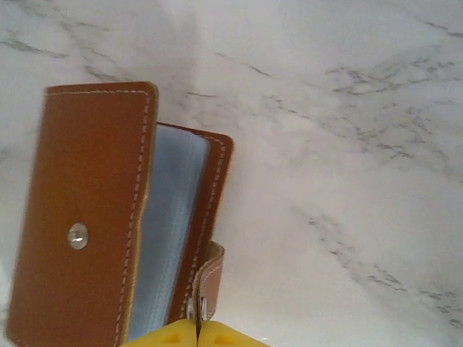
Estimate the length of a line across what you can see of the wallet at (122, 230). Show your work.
Real span ≈ 8.0 cm
Opposite edges: (24, 215), (221, 246)
Apparent span = √((221 - 24)² + (246 - 215)²) = 199 px
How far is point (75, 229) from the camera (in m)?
0.12
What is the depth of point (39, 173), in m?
0.13
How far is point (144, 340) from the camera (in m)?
0.08
